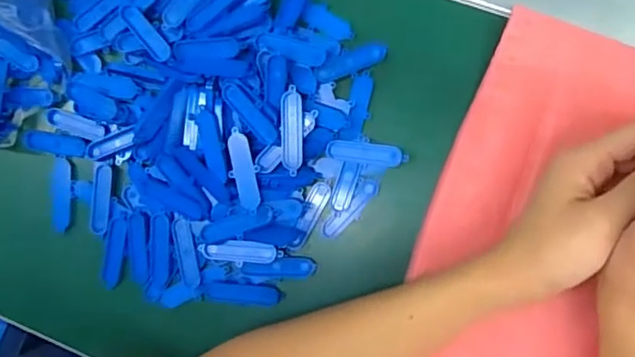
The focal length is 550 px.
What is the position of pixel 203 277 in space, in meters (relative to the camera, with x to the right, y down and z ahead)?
(-0.083, 0.073, 0.405)

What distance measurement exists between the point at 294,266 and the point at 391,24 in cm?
18.8

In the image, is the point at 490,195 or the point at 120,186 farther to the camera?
the point at 120,186

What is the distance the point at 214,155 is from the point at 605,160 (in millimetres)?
248

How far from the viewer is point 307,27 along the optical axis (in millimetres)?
402

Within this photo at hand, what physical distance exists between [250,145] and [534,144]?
19.3 cm

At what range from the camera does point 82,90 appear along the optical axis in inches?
16.76

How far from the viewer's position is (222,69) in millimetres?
388

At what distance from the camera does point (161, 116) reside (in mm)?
398

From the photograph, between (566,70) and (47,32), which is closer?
(566,70)

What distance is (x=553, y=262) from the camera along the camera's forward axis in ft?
0.983

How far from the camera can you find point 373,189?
39.9 centimetres

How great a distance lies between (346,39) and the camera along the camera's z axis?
1.306 feet

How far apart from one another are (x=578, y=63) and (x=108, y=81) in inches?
13.34

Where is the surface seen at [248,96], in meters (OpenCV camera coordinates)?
(-0.048, -0.057, 0.384)

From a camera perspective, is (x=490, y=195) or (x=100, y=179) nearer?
(x=490, y=195)

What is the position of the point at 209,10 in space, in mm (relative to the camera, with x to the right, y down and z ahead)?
(-78, -122, 401)

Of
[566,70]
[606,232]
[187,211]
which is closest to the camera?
[606,232]

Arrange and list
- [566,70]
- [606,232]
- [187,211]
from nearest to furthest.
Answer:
[606,232] < [566,70] < [187,211]

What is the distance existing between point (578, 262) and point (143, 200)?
29.7 cm

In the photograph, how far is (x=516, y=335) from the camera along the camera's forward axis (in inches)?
15.06

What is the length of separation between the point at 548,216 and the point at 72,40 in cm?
36.1

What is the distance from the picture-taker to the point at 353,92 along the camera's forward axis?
393 mm
